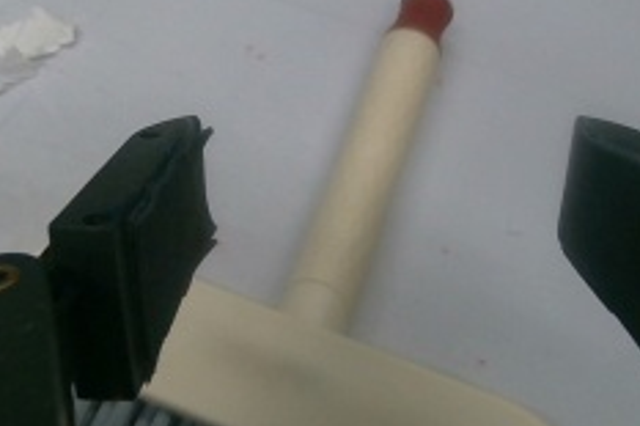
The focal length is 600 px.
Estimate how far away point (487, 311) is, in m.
0.187
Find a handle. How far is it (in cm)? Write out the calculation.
Position in the image: (369, 141)
Opposite edges: (344, 145), (401, 165)
Size in pixels = √((401 − 344)² + (165 − 145)²) = 60 px
Actual size ≈ 2.1 cm
Depth = focal length × actual size / size in pixels = 600 × 2.1 / 60 = 21.0 cm
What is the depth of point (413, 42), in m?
0.234
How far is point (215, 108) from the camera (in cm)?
21.7
